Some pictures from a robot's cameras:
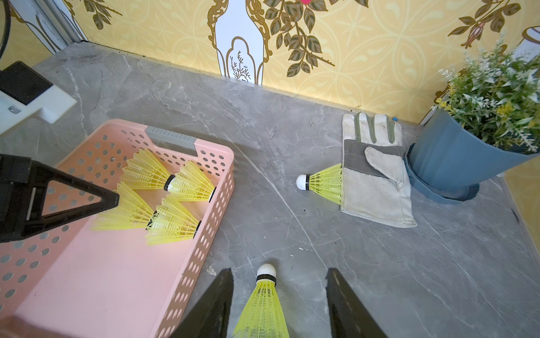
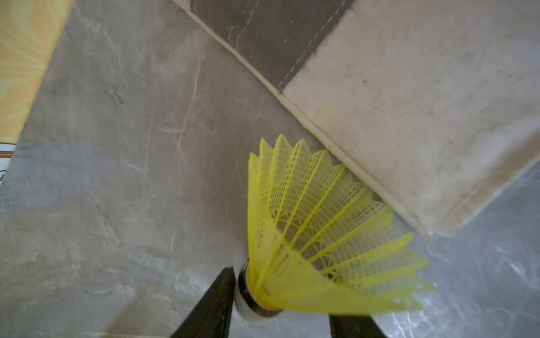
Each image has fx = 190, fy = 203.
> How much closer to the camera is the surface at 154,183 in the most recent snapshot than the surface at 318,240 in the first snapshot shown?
174 millimetres
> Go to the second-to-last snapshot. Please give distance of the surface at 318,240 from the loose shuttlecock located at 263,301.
About 123 millimetres
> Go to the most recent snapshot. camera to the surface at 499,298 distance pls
About 77 millimetres
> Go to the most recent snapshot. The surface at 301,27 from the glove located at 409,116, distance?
About 59 millimetres
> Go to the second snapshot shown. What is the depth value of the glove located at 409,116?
About 77 millimetres
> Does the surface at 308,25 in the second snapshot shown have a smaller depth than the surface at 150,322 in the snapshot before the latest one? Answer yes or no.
Yes
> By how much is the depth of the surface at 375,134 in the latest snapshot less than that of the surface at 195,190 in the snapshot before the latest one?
212 millimetres
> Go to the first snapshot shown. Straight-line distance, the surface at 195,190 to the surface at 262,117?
About 234 millimetres
